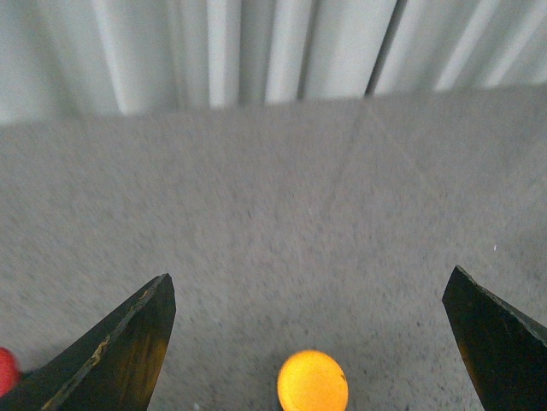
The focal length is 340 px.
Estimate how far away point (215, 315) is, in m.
0.272
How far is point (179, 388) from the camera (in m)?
0.234
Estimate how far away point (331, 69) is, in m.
0.482
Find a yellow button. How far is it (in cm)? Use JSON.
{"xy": [312, 384], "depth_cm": 17.4}
